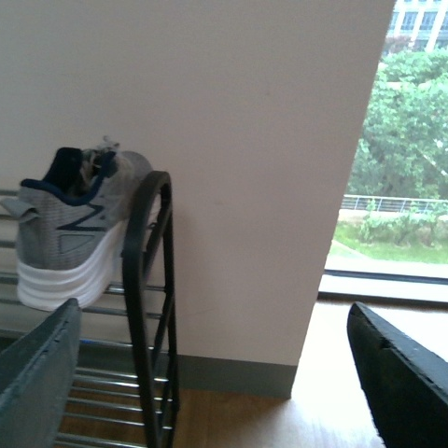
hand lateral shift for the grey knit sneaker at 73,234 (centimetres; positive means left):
+10.6
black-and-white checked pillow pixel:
Not found
